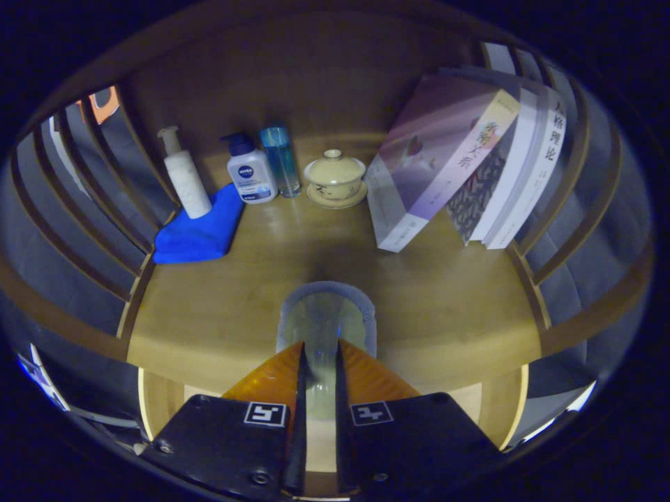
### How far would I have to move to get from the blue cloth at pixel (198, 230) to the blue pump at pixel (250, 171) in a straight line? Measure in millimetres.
Looks like 120 millimetres.

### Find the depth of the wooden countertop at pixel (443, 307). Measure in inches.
The depth is 8.1 inches.

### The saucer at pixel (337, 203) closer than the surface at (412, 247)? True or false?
False.

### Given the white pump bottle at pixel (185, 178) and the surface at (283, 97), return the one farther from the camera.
Probably the white pump bottle at pixel (185, 178).

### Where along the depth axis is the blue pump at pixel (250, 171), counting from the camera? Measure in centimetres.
I'd estimate 27.6 centimetres.

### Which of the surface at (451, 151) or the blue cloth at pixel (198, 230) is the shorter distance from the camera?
The surface at (451, 151), by the look of it.

